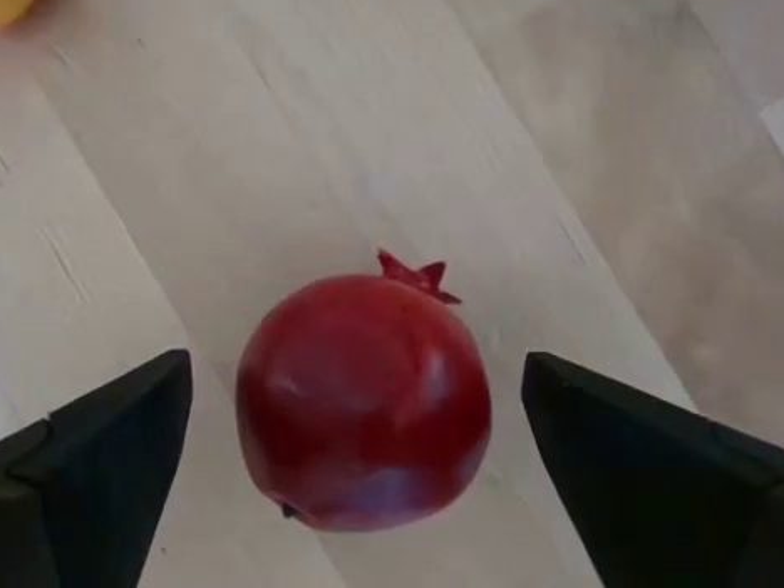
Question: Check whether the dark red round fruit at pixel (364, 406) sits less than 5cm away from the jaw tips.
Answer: yes

